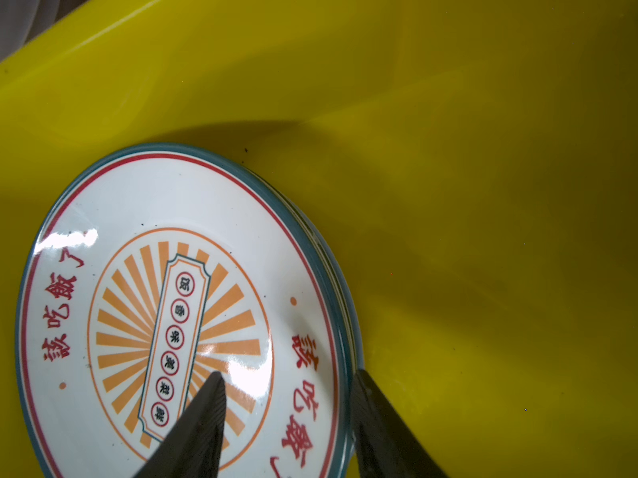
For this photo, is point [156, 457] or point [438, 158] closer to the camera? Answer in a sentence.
In this photo, of point [156, 457] and point [438, 158], the one closer to the camera is point [156, 457].
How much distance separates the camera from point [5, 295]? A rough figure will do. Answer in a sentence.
In this image, the depth of point [5, 295] is roughly 14 centimeters.
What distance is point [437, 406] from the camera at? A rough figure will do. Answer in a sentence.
The z-distance from the camera to point [437, 406] is 14 centimeters.
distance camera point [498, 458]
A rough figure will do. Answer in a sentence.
Along the camera's viewing axis, point [498, 458] is 14 centimeters out.
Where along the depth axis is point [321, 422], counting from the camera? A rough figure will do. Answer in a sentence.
The picture puts point [321, 422] at a depth of 11 centimeters.
